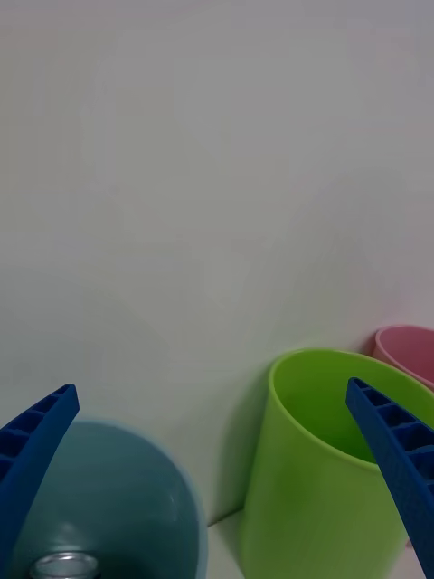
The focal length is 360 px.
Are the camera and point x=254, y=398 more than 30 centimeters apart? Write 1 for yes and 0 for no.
1
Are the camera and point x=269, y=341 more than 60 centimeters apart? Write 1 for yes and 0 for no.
0
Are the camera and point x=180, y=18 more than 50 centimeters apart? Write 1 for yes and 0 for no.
0
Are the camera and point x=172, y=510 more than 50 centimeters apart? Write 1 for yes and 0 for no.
0
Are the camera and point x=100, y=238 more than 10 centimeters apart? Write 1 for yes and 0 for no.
1
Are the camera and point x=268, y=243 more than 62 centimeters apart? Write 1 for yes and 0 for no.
0
